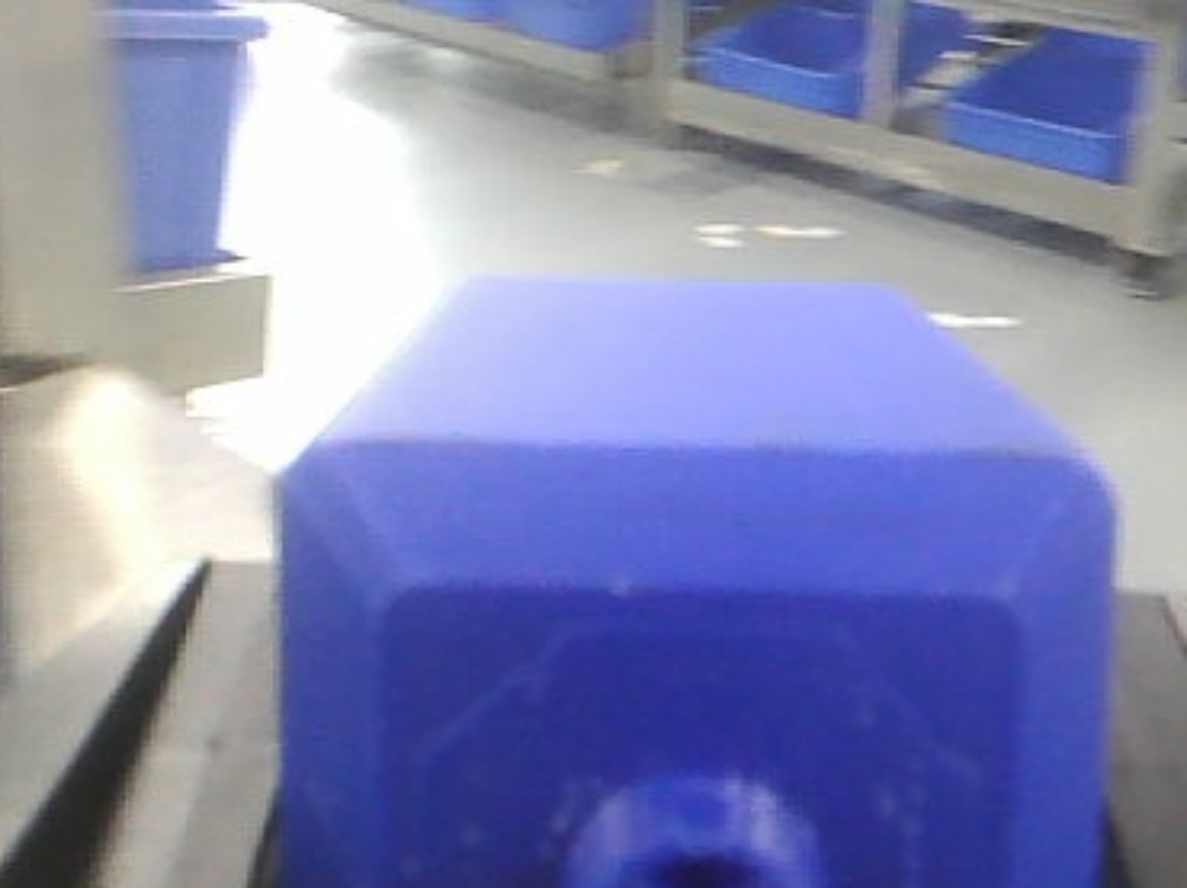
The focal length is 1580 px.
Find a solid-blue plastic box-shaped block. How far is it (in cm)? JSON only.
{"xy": [697, 604], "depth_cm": 7.6}
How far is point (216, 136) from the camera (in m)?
0.79
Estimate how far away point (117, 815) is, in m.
0.09
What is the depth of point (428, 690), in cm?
7.6
